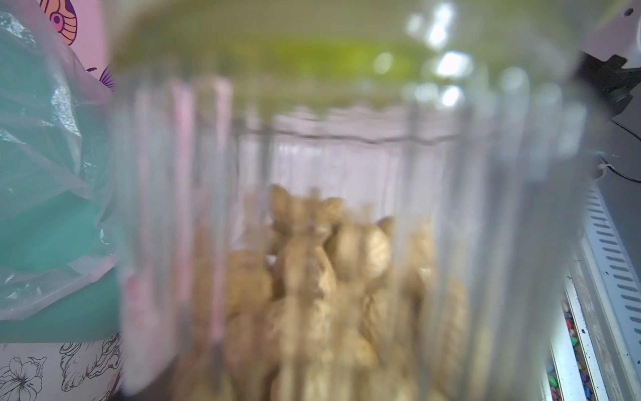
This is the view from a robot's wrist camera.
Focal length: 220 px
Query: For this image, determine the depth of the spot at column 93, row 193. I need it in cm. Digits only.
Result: 17.5
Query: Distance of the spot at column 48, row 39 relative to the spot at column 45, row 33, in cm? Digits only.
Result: 0.4
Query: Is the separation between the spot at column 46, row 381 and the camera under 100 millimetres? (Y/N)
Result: N
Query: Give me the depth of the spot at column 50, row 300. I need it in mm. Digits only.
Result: 161
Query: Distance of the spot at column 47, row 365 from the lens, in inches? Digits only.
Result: 10.2
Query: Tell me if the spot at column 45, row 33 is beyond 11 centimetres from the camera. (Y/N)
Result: Y
